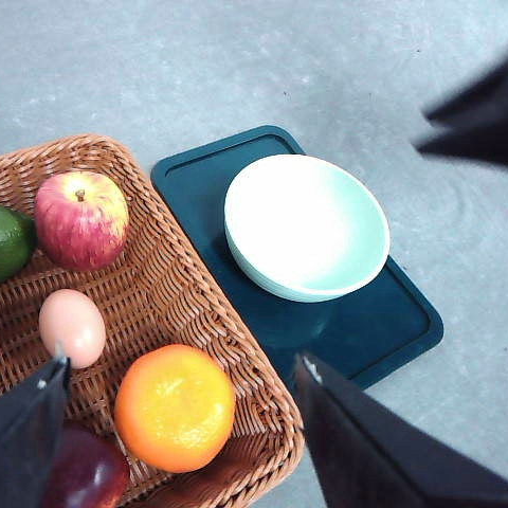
[request] Depth estimate for the egg, please. Give it in inches. Number only.
[reply] 12.9
[request] Can I get the width of the red-and-yellow apple? Give it in inches. Number only.
[reply] 2.7
[request] Which of the red-and-yellow apple and the dark red fruit is at the greater distance from the camera?
[reply] red-and-yellow apple
[request] How far is the egg near (73,327) away from the red-and-yellow apple near (80,219)? Give it in inches. Number only.
[reply] 3.0
